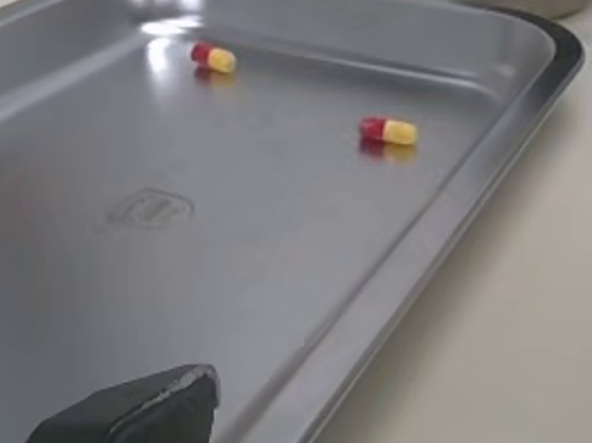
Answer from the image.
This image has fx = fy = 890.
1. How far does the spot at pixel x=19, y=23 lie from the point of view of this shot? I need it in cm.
roughly 35.9 centimeters
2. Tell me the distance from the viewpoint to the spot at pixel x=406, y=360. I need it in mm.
roughly 204 millimeters
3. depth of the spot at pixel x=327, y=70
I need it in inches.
roughly 14.1 inches
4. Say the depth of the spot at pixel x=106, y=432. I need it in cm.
roughly 7.8 centimeters
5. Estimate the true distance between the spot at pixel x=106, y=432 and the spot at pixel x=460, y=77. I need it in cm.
roughly 28.3 centimeters
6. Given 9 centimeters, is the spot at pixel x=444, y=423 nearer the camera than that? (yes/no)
no
